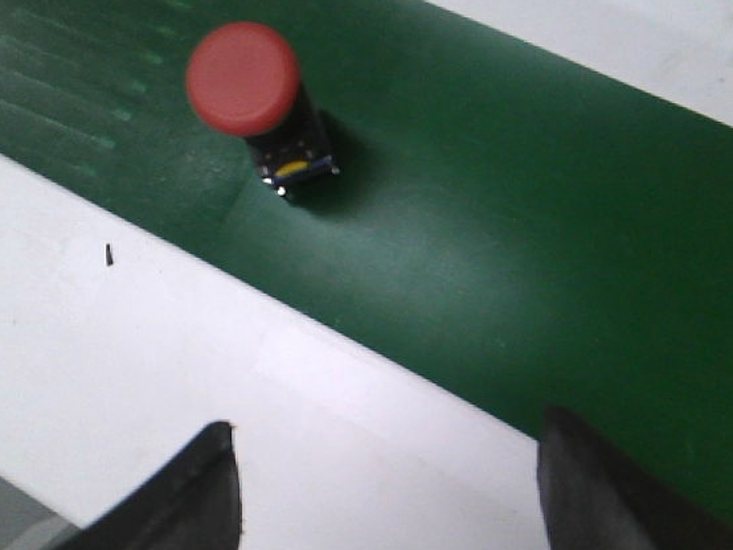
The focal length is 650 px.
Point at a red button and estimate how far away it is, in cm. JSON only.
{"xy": [244, 74], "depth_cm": 20.7}
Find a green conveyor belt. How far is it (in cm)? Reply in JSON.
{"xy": [537, 233], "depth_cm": 27.0}
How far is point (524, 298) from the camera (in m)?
0.27
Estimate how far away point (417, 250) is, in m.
0.28
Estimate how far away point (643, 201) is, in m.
0.27
